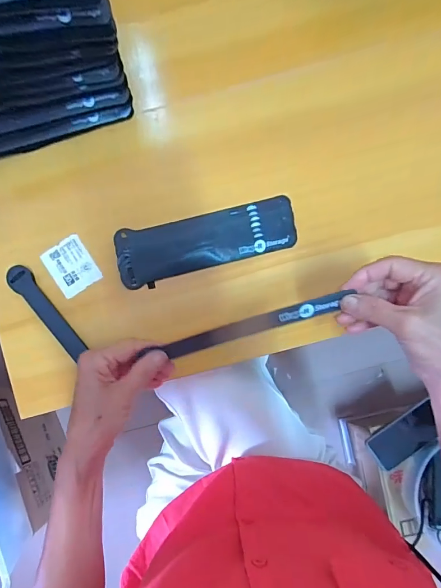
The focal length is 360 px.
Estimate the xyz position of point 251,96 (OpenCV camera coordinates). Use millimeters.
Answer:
(32, -216, 515)

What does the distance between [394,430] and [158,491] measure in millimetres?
498

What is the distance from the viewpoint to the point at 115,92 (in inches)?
17.59

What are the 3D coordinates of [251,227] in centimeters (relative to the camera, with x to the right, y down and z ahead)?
(3.2, -6.2, 44.1)

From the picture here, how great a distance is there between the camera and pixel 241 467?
390 millimetres

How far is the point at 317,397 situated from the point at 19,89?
2.667 ft

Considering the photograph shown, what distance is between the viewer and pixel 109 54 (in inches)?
16.56

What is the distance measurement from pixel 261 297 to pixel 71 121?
0.29 m

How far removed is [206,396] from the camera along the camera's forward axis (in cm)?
41.3

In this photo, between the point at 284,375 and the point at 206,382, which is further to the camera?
the point at 284,375

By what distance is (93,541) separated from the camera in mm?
269

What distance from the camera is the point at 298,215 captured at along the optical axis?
0.51 m

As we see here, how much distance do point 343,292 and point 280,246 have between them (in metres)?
0.12

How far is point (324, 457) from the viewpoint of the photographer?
1.472 ft

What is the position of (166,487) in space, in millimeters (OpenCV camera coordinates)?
(-76, 277, 451)

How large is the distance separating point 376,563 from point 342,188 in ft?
1.38

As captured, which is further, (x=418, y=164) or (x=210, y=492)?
(x=418, y=164)

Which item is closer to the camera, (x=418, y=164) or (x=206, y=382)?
(x=206, y=382)

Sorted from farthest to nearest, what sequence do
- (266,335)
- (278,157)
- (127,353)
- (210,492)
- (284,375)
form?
(284,375)
(278,157)
(266,335)
(210,492)
(127,353)

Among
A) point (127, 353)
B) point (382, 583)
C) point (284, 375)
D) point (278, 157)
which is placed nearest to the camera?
point (382, 583)

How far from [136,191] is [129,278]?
0.10 m

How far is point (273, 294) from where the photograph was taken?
0.44m

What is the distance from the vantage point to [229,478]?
38.0 centimetres
